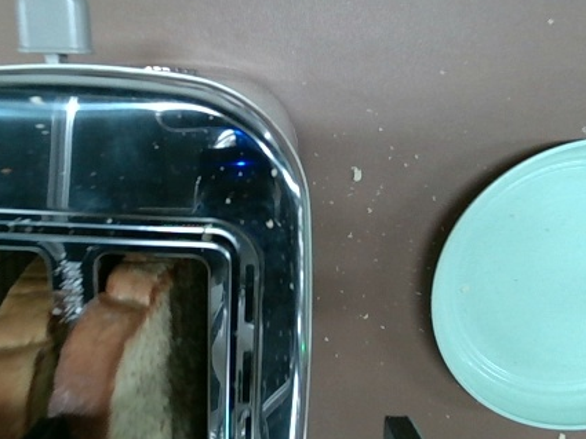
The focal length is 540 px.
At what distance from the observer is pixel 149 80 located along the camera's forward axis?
6.02 inches

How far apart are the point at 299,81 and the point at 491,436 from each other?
0.962 ft

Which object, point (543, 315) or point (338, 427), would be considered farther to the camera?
point (338, 427)

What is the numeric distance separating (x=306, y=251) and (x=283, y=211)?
0.053 feet

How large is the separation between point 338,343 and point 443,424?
103 mm

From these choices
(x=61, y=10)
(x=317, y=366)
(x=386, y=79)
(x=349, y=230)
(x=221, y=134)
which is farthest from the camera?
(x=317, y=366)

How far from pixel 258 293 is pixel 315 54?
203 mm

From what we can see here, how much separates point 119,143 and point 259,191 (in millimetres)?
43

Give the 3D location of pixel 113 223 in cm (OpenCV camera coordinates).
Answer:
(-5.4, 0.1, 15.8)

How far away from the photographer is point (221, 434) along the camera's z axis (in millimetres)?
182

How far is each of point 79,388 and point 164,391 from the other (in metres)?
0.04

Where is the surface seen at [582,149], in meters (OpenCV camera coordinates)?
(0.172, -0.042, 0.328)

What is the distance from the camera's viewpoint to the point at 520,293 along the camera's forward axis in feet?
1.20

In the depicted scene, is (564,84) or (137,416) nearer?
(137,416)

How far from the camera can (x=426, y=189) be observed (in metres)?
0.35

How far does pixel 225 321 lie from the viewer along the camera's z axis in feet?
0.56

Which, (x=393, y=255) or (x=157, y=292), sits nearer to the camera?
(x=157, y=292)

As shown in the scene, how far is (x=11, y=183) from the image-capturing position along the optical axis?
15.5cm

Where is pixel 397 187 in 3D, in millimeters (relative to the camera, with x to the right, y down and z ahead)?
(67, -20, 349)

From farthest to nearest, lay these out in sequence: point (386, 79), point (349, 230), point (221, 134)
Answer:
point (349, 230), point (386, 79), point (221, 134)

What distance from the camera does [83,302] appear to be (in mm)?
165

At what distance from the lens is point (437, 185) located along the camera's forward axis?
0.35m

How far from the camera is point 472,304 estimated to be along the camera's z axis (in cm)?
36.5
